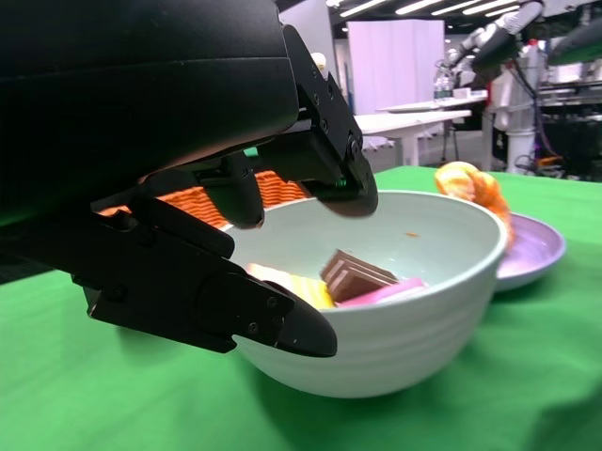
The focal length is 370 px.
**Which is at less depth: point (273, 29) or point (451, 246)?**
point (273, 29)

**What's the depth to point (372, 242)? [centimeters] Round it. Just the number.**
34

**From the camera, how far is point (439, 343)? [centimeters] Round it. Just the number.**
18

**Depth to point (388, 180), please. [centimeters] Round it. Just the number.**
75

**What's the camera's distance to point (259, 54)? [centimeters] Round it. Just the number.**
9

**What's the camera's distance to point (413, 140)? [centimeters] Round it. Just the number.**
152

**I'm wondering how far point (451, 246) is from point (388, 180). [centimeters] Round it. Just the number.**
48

**If you stretched a string from point (259, 54) straight to point (273, 29), how long would it be? [centimeters] Round it. Just the number.**
1

